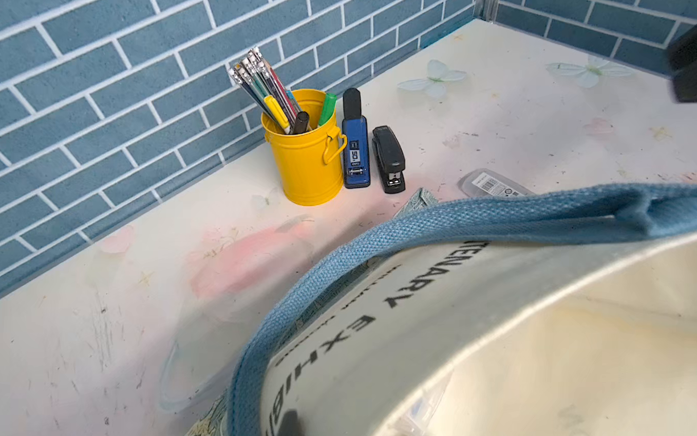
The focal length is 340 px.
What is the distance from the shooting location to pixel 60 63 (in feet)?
1.23

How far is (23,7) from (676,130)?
2.717ft

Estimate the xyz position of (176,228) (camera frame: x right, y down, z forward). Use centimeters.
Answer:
(-25.6, 1.5, 48.5)

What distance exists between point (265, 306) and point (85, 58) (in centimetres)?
35.8

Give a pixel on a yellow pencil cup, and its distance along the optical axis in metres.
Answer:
(308, 157), 0.432 metres

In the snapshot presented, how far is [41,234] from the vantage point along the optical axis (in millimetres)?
456

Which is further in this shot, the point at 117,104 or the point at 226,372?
the point at 117,104

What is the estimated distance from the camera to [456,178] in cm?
50.0

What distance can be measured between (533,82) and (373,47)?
284 mm

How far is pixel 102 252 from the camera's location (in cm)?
47.1

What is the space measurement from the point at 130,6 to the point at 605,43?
77.3 cm

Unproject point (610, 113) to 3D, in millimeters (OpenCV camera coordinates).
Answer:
(388, -146, 564)

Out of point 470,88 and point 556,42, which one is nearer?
point 470,88

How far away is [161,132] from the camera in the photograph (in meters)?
0.49

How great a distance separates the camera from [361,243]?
0.19 m

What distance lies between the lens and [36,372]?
0.37m

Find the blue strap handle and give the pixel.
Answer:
(495, 221)

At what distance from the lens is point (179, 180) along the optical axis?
54.9 centimetres

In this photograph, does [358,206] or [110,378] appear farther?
[358,206]
